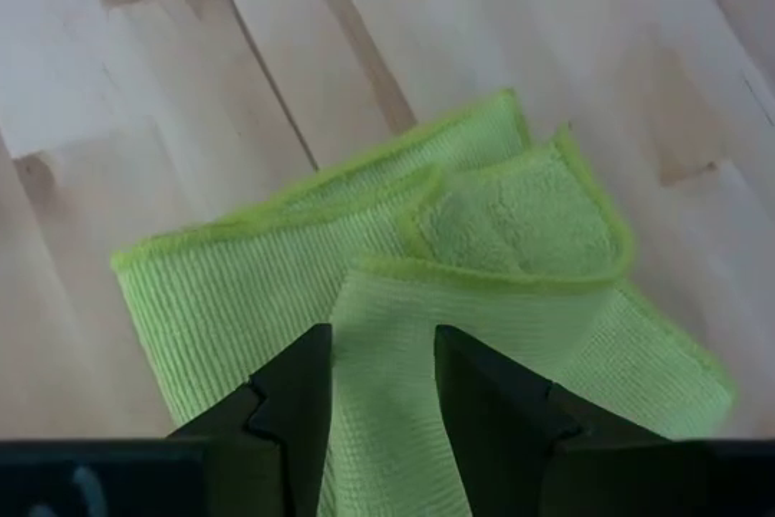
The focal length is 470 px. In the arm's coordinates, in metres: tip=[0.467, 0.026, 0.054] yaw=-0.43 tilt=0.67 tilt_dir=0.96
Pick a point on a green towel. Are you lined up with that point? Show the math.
Green towel: pixel (461, 231)
Where the gripper would land if it went straight down: (373, 351)
Offset right in the image ≈ 0.030 m
Offset up in the image ≈ 0.038 m
Image right, in the arm's axes = (cos(yaw), sin(yaw)) = (cos(-0.43), sin(-0.43)) = (0.909, -0.417)
Image up, in the arm's axes = (-sin(yaw), cos(yaw)) = (0.417, 0.909)
Move = offset right × image right + offset up × image up = 0.030 × (0.909, -0.417) + 0.038 × (0.417, 0.909) = (0.043, 0.022) m
Target = tip + move = (0.467, 0.026) + (0.043, 0.022) = (0.510, 0.048) m
Length of the move = √(0.043² + 0.022²) = 0.048 m
Lined up (within 0.02 m)? 0.048 ≥ 0.02, so no
